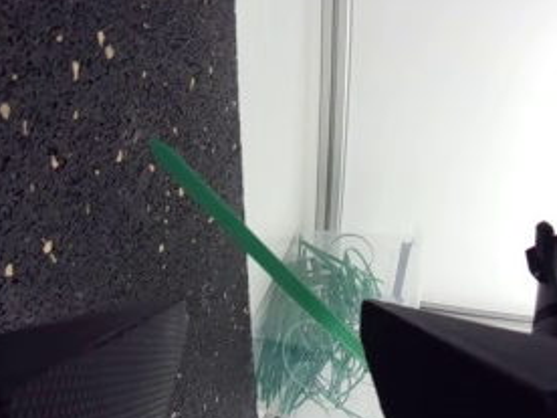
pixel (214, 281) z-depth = 34.4cm
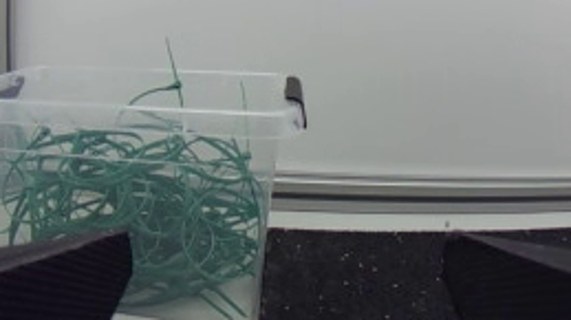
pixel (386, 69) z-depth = 61.0cm
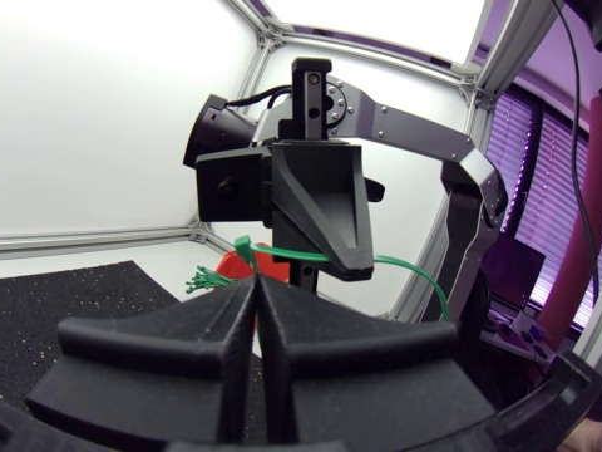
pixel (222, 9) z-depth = 62.2cm
